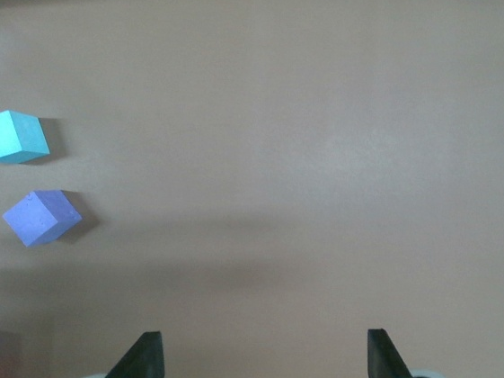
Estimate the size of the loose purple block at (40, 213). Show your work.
Real size ≈ 7.7 cm
Edges: (26, 195), (58, 237)
Apparent size = √((58 - 26)² + (237 - 195)²) = 53 px
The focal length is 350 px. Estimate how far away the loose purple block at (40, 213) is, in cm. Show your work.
Depth = focal length × real size / apparent size = 350 × 7.7 / 53 = 50.8 cm
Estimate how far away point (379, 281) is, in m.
0.565
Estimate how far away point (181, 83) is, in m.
0.551
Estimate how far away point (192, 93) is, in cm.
55.1
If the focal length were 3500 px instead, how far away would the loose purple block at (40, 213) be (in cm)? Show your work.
Depth = focal length × real size / apparent size = 3500 × 7.7 / 53 = 508.5 cm
